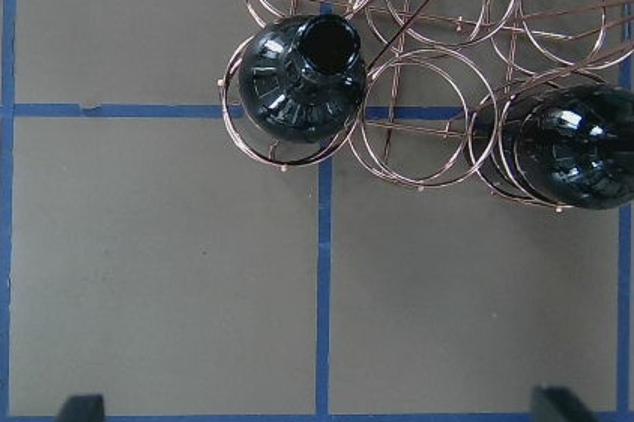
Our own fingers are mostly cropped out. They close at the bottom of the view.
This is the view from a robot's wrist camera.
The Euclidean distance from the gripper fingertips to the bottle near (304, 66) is 157 millimetres.
